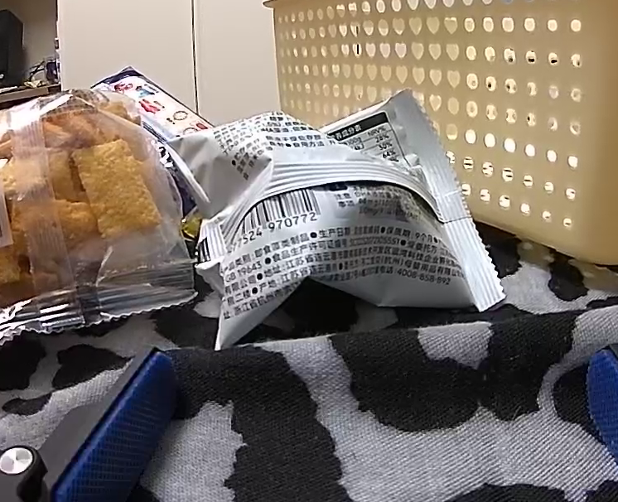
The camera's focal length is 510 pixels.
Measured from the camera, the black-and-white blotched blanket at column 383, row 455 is 0.097 m away.
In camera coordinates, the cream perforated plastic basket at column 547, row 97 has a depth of 0.147 m.
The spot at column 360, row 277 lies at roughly 0.138 m from the camera.
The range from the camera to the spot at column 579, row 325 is 0.112 m.
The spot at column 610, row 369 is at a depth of 0.095 m.
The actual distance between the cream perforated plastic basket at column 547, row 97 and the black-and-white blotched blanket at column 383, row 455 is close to 0.122 m.
